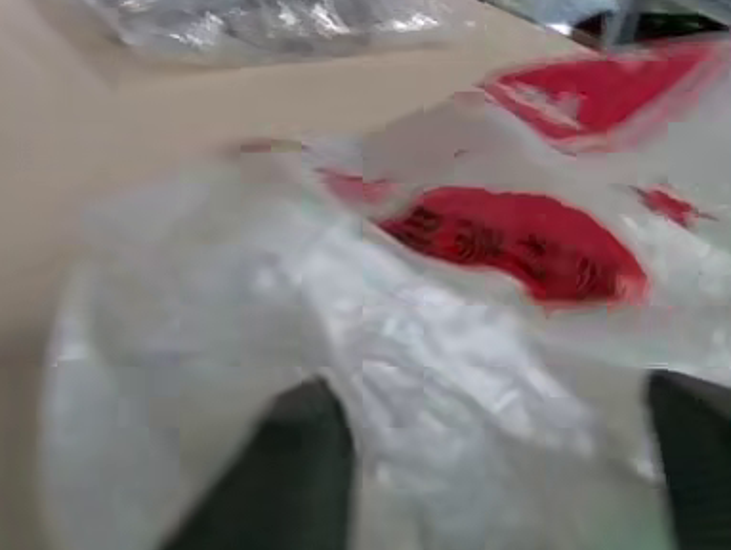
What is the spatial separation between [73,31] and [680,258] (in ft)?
1.219

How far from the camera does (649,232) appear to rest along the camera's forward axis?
0.154 metres

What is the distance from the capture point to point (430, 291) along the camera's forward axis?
0.381ft

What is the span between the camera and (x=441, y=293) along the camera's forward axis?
0.382 feet

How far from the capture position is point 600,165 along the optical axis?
0.167 metres

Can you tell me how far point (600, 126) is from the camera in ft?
0.578

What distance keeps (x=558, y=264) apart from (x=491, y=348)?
0.094 feet

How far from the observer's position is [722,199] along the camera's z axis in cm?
16.5

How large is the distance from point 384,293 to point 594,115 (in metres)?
0.093

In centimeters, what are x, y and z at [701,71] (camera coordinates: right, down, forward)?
(8.3, -5.0, 18.4)

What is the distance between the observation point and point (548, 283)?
130 mm

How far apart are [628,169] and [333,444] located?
0.115 metres

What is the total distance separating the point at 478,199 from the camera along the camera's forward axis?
0.139 m

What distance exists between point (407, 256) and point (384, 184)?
0.026 metres

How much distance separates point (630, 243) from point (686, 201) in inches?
1.04

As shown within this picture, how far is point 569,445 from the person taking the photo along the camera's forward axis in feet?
0.359

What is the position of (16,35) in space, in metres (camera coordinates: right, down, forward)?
(-0.176, -0.121, 0.405)

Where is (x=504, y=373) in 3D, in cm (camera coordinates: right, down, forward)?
(2.2, 1.5, 11.4)
